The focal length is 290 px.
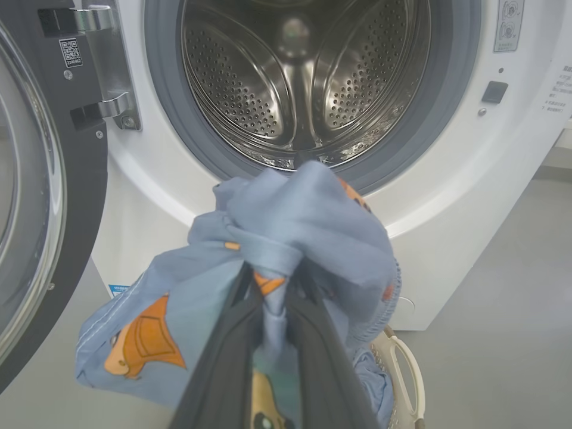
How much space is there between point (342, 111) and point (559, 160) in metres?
1.175

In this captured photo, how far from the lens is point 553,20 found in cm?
25.3

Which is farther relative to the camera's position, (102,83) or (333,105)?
(333,105)

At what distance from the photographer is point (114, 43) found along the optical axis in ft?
0.807

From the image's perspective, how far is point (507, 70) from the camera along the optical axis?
288mm

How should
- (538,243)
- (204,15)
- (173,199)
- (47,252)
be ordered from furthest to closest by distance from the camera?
(538,243) > (204,15) > (173,199) > (47,252)

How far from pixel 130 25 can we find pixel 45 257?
0.208 metres

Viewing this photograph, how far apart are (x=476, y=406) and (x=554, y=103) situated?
18.28 inches

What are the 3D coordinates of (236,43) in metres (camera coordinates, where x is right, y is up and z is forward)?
(-0.087, 0.302, 0.506)

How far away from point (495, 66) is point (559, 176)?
1.277 meters

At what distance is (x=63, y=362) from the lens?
0.459 m

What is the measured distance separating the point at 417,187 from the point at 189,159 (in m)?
0.280

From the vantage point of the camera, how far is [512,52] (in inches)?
10.93

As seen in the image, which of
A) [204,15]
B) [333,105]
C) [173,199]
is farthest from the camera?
[333,105]

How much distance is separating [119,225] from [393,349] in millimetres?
402

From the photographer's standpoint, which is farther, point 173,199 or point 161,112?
point 173,199

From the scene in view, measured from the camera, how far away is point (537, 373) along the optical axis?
528mm

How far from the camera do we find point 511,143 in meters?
0.322

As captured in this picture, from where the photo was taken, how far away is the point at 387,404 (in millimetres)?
369

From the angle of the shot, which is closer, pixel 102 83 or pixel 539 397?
pixel 102 83

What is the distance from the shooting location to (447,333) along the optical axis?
1.900 ft

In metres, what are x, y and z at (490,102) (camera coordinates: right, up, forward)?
(0.218, 0.120, 0.308)

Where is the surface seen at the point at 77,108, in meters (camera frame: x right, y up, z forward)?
(-0.167, 0.085, 0.227)
